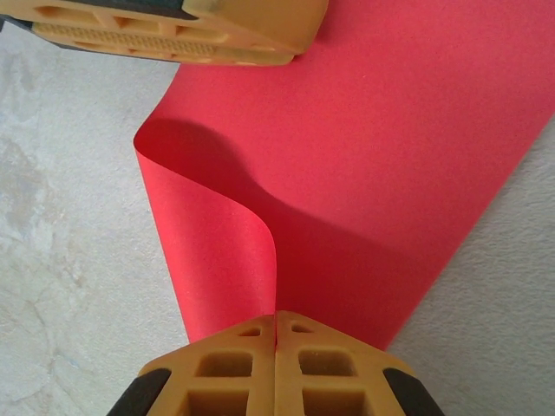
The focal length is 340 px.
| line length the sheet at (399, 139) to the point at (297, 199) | 3.2 centimetres |
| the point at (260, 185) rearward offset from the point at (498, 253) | 2.9 centimetres |
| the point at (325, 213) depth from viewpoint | 9.5 centimetres |
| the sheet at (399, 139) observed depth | 8.4 centimetres |
